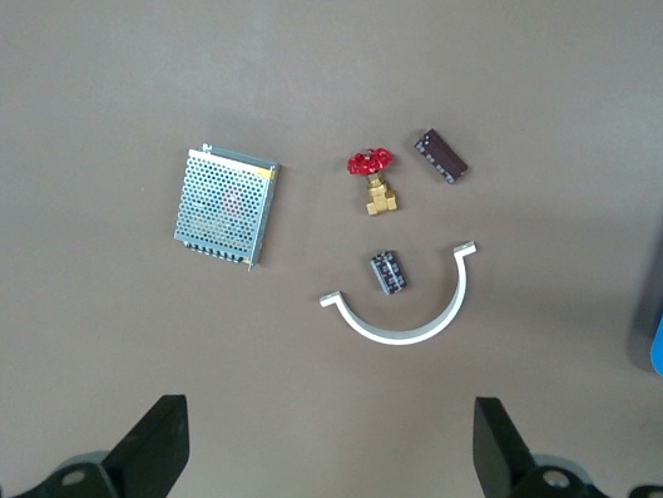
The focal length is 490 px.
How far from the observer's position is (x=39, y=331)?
69.0cm

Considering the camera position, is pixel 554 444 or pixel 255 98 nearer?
pixel 255 98

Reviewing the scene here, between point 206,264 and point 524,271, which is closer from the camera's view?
point 524,271

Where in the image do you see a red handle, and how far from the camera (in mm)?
(370,162), 540 mm

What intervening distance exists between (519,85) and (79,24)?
0.52 m

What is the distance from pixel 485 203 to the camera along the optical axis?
0.57m

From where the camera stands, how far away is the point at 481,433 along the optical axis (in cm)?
13.9

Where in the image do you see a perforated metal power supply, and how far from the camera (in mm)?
(226, 202), 579 mm

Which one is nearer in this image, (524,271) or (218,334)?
(524,271)

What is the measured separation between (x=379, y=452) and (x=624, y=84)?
547mm

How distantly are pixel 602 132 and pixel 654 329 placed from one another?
0.823ft

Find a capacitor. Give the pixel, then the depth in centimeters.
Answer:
(389, 270), 57.8 centimeters

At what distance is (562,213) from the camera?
1.827 feet

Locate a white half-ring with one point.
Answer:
(397, 339)

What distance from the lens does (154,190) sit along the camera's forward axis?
623 millimetres

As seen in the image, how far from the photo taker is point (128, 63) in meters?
0.59

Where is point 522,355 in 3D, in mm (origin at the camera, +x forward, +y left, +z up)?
(601, -241, -135)

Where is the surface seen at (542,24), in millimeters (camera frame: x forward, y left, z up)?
(516, -233, 248)

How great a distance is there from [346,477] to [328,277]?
0.29 m

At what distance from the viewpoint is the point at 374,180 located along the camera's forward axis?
55.6 centimetres

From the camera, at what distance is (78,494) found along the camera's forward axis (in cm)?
10.5
